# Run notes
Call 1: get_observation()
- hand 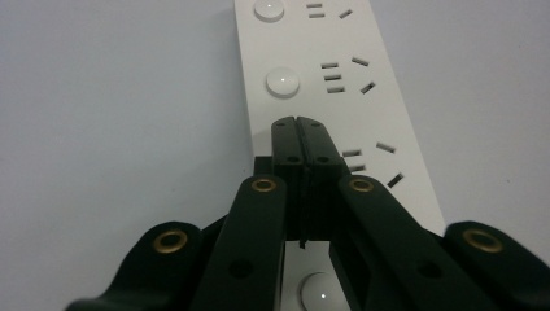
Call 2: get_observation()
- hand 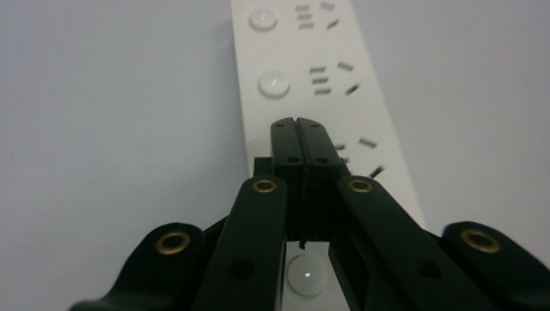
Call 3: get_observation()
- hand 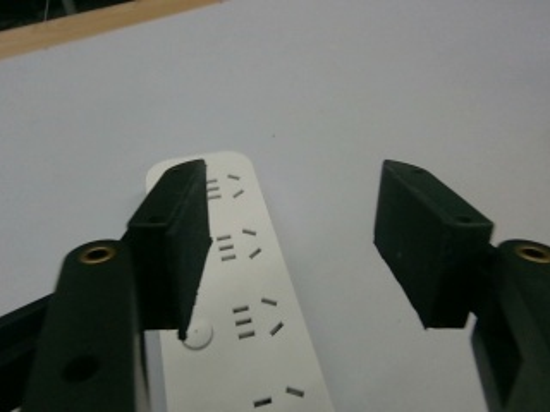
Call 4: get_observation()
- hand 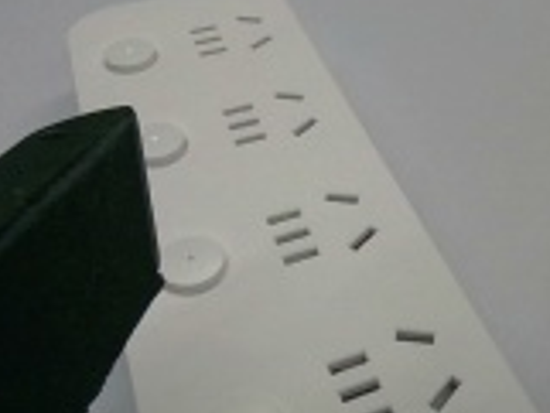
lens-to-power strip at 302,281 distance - 0.162 meters
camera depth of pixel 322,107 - 0.203 meters
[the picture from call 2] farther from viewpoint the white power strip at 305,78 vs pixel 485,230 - The white power strip at 305,78
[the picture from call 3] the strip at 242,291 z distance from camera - 0.187 meters
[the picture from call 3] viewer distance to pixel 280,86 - 0.352 meters
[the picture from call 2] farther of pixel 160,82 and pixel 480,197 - Pixel 160,82
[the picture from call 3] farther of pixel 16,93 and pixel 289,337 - Pixel 16,93
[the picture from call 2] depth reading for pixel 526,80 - 0.180 meters
